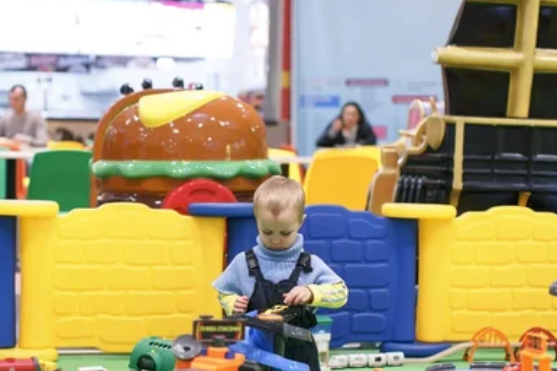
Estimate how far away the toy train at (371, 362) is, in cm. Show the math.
Endpoints: (328, 362), (404, 358)
Physical span: about 35.5 cm
Span in the image = sqrt((404 - 328)^2 + (362 - 358)^2) = 76 px
Focal length: about 1150 px
Distance = focal length * physical span / span in the image = 1150 * 35.5 / 76 = 537.2 cm
